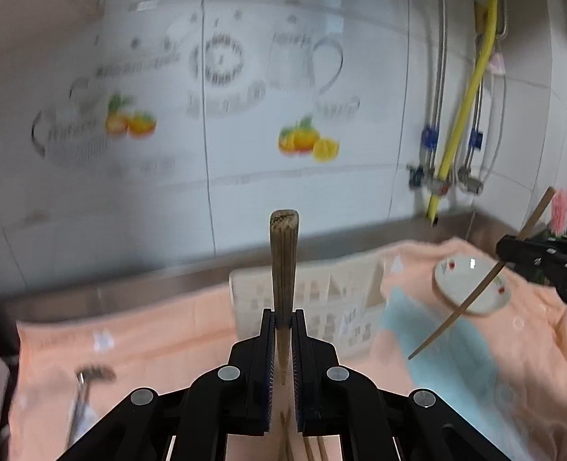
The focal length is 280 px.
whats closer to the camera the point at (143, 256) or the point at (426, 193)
the point at (143, 256)
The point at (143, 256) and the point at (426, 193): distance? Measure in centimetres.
~54.6 cm
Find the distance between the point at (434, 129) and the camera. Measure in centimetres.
~42.4 cm
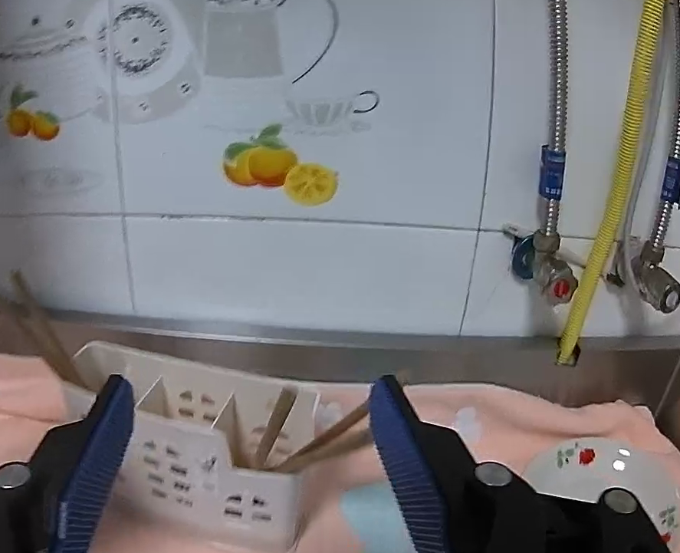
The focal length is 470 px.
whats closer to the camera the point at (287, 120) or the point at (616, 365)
the point at (287, 120)
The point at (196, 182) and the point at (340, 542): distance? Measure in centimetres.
~33.9 cm
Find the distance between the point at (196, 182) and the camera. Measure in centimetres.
~39.7 cm
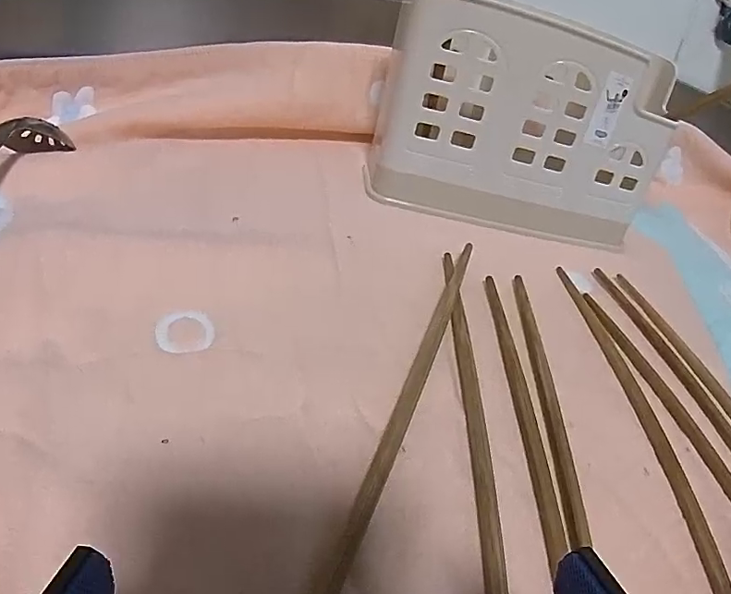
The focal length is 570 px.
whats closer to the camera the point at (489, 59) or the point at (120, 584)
the point at (120, 584)
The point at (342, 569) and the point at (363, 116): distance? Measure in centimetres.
~34.1 cm
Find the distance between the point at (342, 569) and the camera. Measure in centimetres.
~16.2 cm
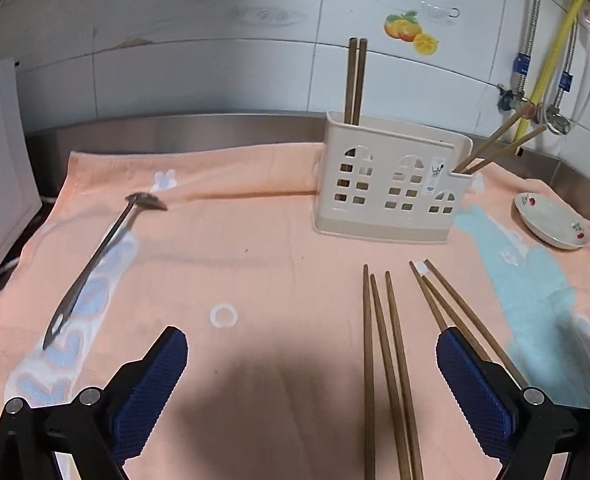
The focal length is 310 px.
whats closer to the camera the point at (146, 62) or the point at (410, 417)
the point at (410, 417)
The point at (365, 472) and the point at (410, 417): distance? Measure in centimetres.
~5.9 cm
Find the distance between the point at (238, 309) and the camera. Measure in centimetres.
~28.2 cm
